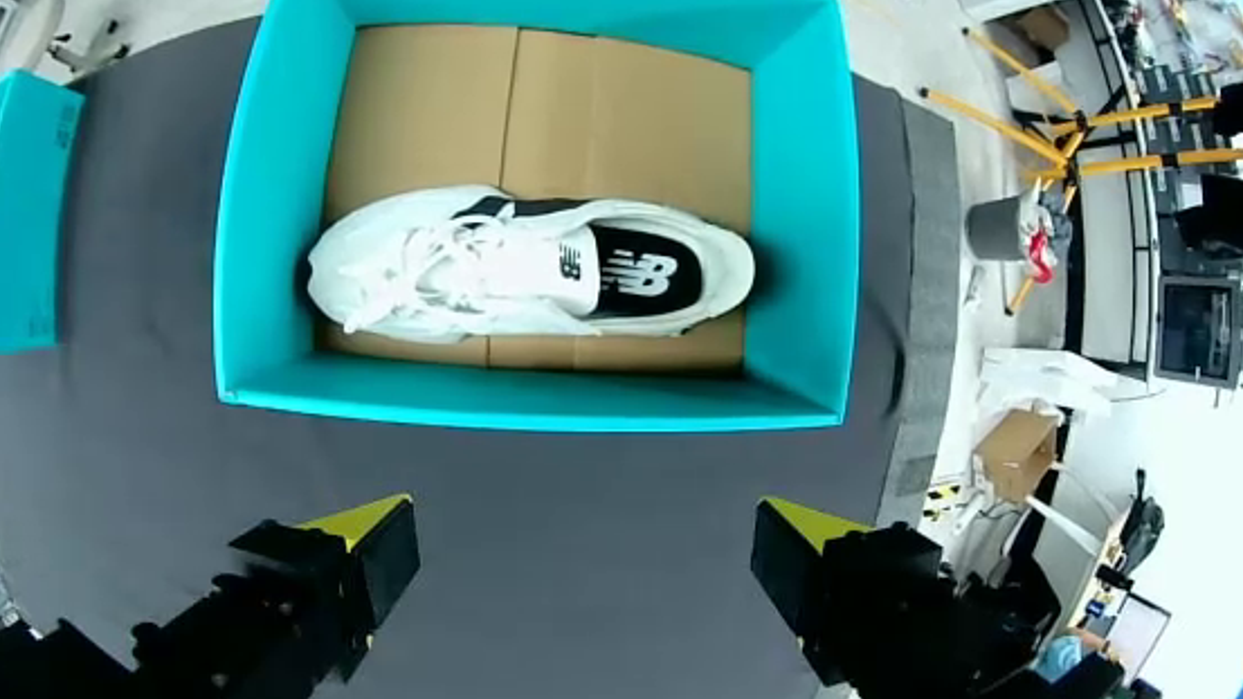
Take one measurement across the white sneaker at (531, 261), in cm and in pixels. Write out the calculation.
Physical size ≈ 7.9 cm
Endpoints: (531, 201), (531, 333)
Apparent size = 333 − 201 = 132 px
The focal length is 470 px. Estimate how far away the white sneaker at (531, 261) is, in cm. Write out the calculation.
Depth = focal length × physical size / apparent size = 470 × 7.9 / 132 = 28.1 cm
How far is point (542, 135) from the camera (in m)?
0.346
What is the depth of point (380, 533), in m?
0.087
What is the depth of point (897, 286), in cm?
41.8
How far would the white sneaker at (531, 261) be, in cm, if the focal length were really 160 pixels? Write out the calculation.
Depth = focal length × physical size / apparent size = 160 × 7.9 / 132 = 9.6 cm
